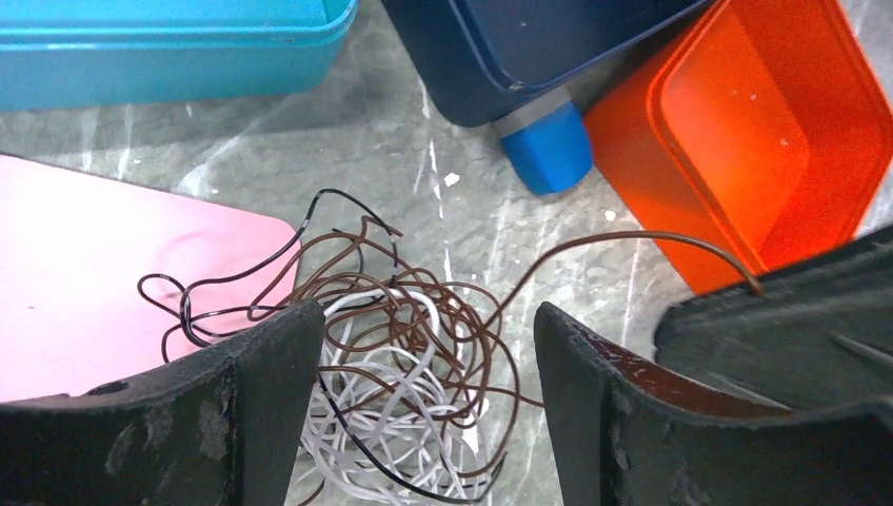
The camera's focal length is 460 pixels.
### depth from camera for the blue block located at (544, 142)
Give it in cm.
~24 centimetres.

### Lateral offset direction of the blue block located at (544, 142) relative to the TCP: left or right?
Right.

